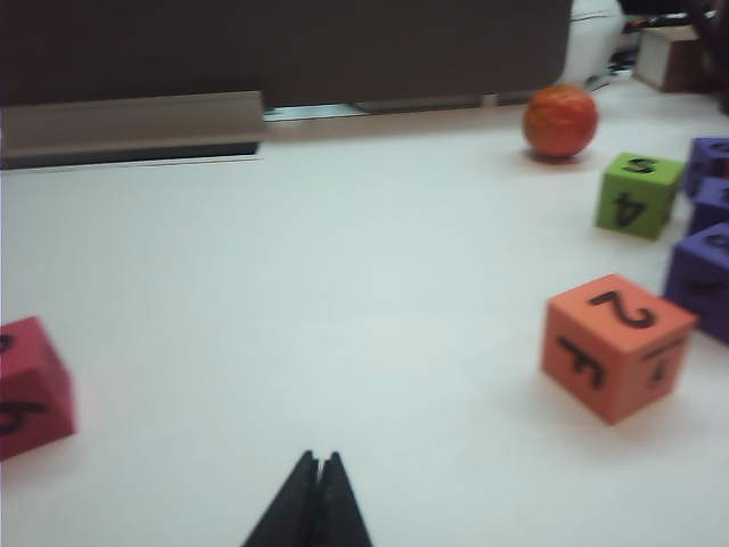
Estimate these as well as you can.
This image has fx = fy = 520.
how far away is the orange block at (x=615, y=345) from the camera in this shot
Roughly 24.4 centimetres.
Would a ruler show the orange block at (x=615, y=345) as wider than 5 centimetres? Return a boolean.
true
